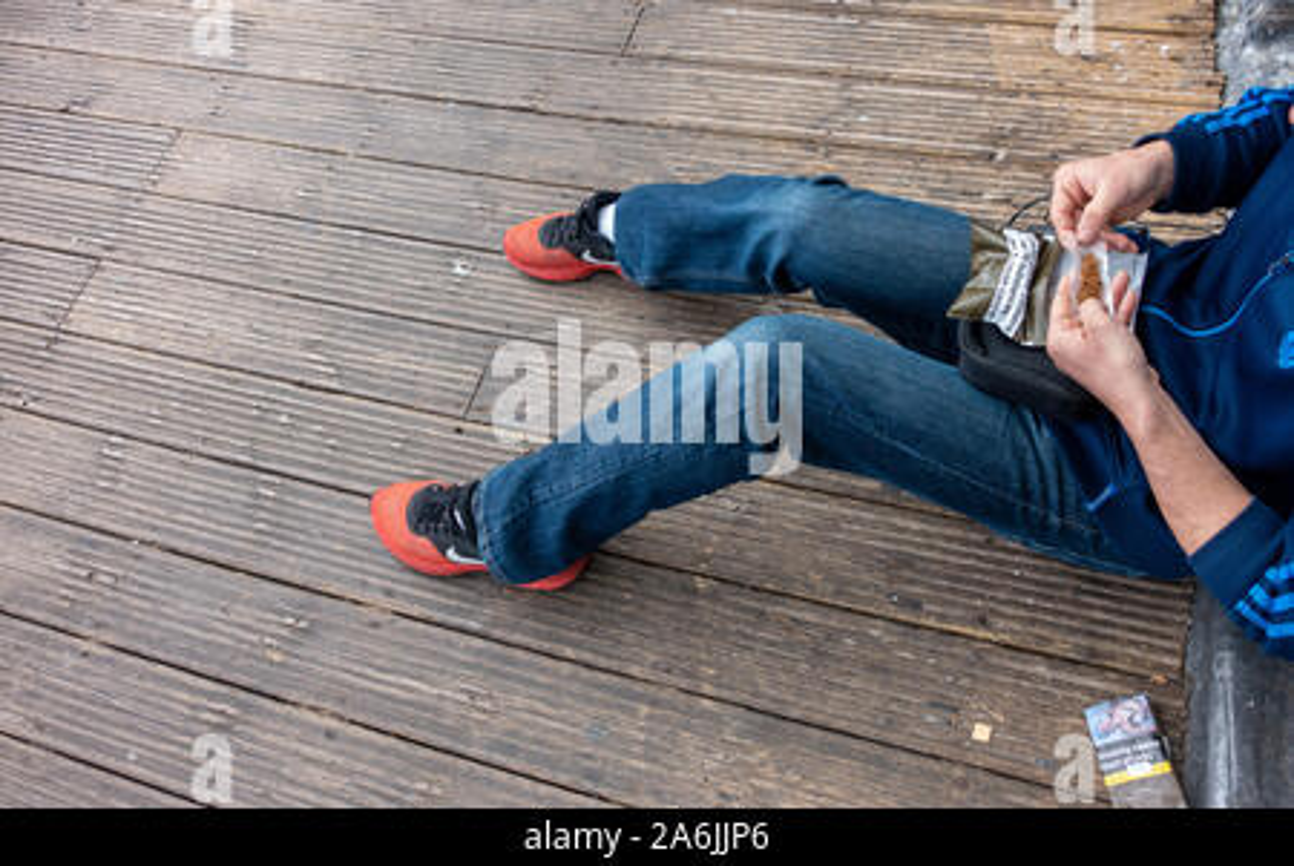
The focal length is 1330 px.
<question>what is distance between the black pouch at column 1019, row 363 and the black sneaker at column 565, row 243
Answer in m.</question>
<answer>Somewhere around 0.673 m.</answer>
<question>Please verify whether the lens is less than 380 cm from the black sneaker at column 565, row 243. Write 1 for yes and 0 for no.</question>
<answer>1</answer>
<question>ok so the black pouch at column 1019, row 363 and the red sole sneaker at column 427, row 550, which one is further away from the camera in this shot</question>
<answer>The farther one is the red sole sneaker.</answer>
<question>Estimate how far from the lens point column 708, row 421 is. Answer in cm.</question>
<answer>I'd say 130.1 cm.</answer>
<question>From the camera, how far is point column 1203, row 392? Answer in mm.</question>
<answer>Estimated at 1221 mm.</answer>
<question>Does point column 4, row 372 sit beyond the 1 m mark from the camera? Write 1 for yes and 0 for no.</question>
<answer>1</answer>
